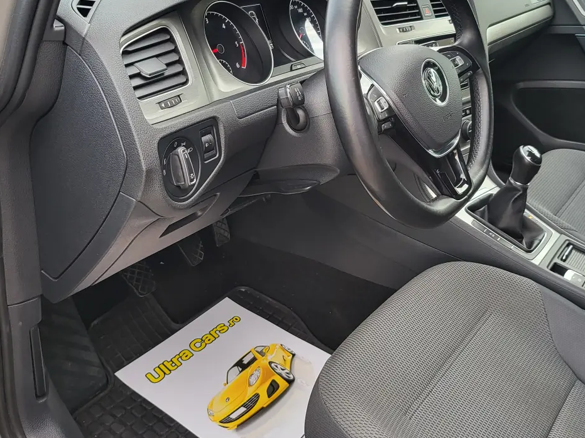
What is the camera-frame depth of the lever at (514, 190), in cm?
113.1
